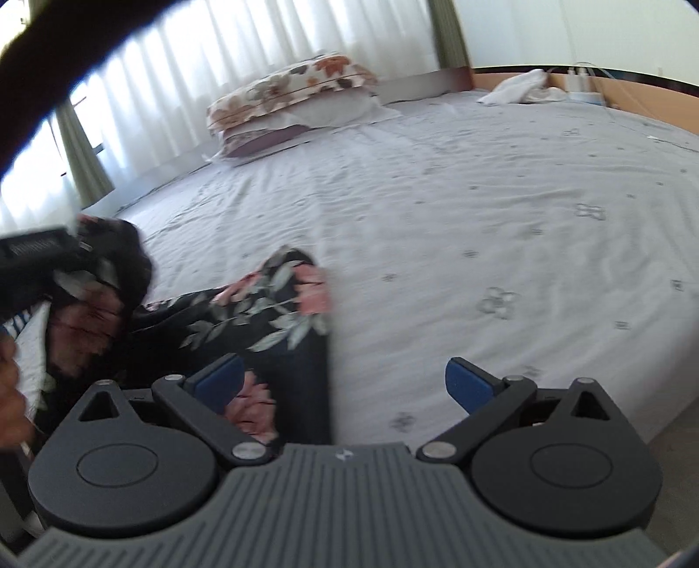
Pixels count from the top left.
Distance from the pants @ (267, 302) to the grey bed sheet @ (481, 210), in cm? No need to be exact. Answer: Close to 26 cm.
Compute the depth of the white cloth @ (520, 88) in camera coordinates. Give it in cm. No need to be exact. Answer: It's 89 cm away.
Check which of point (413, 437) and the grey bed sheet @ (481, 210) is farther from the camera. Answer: The grey bed sheet @ (481, 210), it's more distant.
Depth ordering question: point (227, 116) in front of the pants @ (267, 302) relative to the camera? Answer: No
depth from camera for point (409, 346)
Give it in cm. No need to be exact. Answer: About 22 cm from the camera.
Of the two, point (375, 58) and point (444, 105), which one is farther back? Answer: It's point (375, 58).
